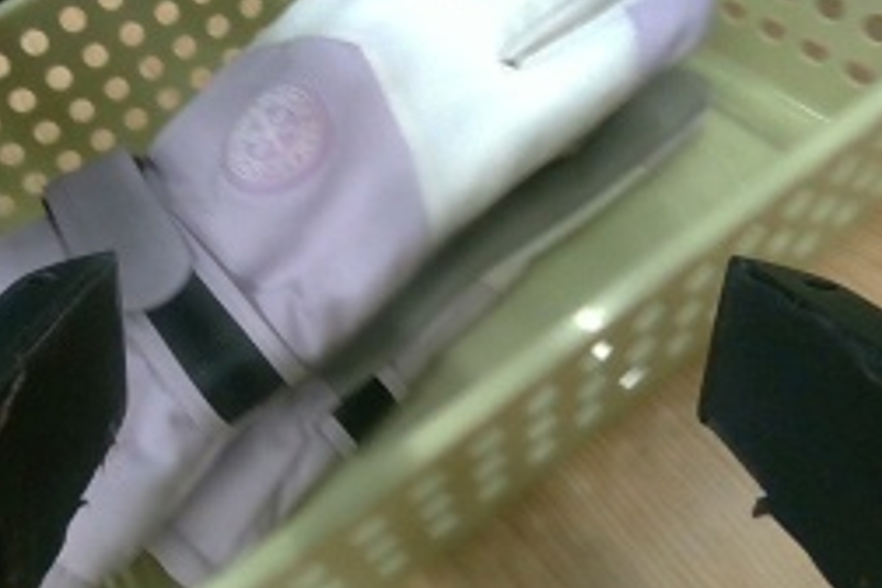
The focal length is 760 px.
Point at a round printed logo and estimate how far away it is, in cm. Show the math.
Position in the image: (274, 145)
Opposite edges: (237, 181), (316, 101)
Size in pixels = sqrt((316 - 237)**2 + (181 - 101)**2) = 112 px
Real size ~ 2.9 cm
Distance = focal length * real size / size in pixels = 760 * 2.9 / 112 = 19.7 cm
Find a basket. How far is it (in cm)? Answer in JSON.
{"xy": [873, 12], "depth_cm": 21.2}
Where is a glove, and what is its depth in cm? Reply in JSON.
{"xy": [484, 29], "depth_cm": 20.0}
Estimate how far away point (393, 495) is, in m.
0.133
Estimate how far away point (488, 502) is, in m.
0.185
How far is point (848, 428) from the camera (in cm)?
7.3
